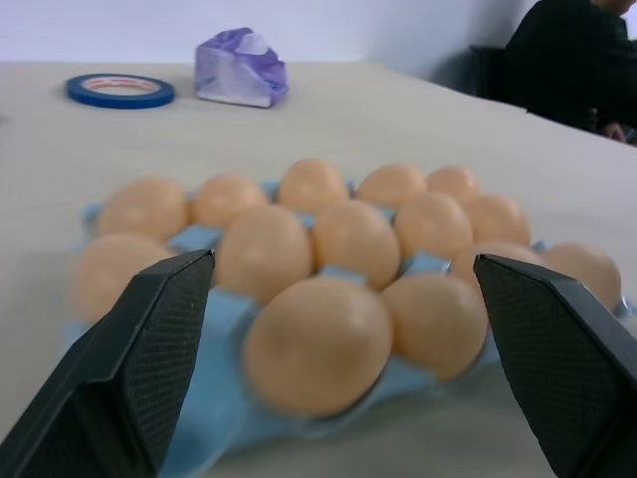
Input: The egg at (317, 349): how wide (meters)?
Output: That'd be about 0.040 m.
